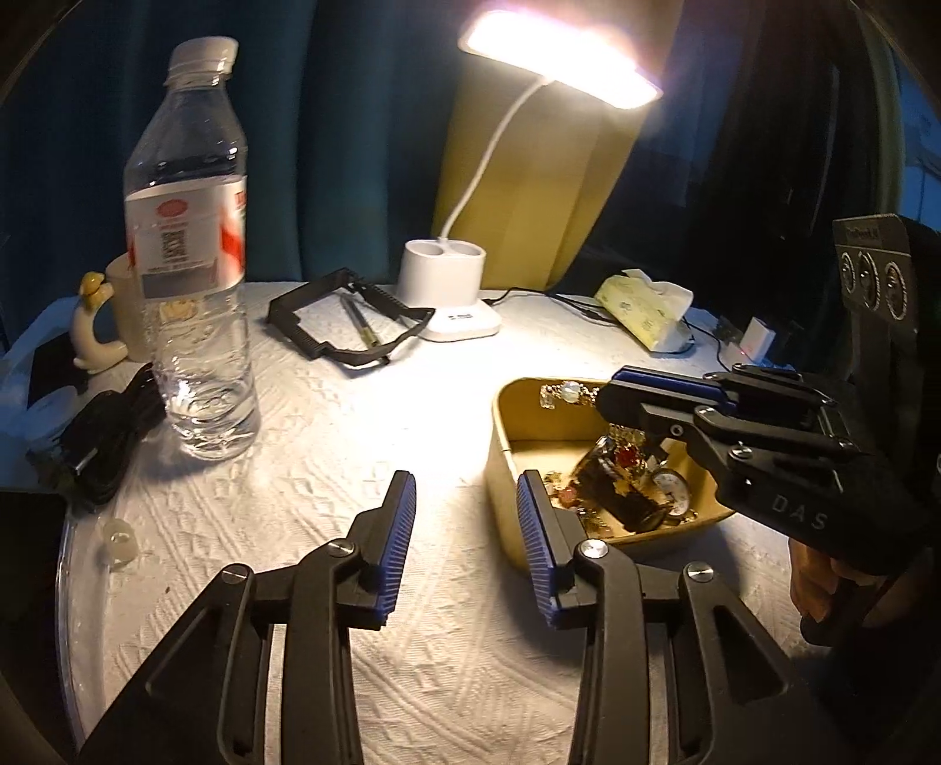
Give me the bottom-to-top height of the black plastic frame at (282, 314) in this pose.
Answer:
2.2 cm
